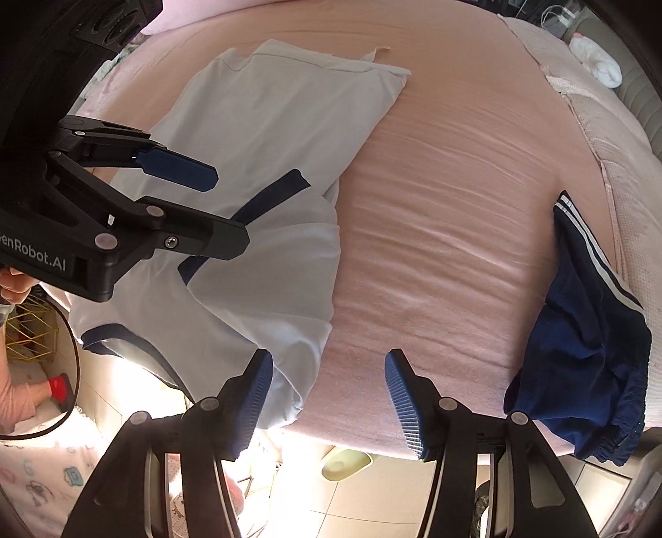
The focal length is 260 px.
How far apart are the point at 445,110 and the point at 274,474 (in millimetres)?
818

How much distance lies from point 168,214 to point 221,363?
0.124 metres

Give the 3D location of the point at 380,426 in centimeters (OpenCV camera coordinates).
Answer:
(3.7, 10.5, 17.1)

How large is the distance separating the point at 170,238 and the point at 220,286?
0.077m

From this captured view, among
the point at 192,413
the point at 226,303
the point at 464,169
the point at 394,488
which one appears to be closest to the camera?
the point at 192,413

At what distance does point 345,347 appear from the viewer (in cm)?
18.4

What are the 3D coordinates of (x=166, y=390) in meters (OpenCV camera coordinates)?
(-0.161, 0.100, 0.196)

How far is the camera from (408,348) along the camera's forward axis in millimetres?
180

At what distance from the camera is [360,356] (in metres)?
0.182

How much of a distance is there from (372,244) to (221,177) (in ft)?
0.515

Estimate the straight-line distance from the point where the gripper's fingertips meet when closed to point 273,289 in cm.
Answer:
5.8

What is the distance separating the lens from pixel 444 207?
0.206 metres

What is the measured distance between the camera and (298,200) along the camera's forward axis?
0.162 metres

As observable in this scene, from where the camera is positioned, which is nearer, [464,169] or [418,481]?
[464,169]

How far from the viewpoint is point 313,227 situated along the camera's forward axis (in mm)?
166

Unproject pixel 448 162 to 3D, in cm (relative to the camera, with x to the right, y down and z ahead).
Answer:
(11.9, -12.8, 21.8)

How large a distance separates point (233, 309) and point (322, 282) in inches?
2.34

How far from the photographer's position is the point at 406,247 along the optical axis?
198 millimetres

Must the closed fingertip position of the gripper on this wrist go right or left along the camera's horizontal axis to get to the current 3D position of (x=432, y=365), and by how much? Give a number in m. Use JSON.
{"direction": "right", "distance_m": 0.075}

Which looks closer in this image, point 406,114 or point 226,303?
point 226,303

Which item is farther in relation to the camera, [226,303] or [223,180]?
[223,180]

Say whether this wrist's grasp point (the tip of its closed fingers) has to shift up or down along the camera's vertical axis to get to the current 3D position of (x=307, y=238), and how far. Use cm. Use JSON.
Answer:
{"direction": "up", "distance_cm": 6.9}

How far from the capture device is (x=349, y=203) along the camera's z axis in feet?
0.693

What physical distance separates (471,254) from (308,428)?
0.196 m

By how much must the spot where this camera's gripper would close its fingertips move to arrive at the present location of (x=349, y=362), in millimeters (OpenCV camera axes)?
(12, 18, 52)

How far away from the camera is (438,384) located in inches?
6.74

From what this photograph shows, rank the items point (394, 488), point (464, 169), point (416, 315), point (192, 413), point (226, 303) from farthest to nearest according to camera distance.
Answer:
point (394, 488) → point (464, 169) → point (416, 315) → point (226, 303) → point (192, 413)
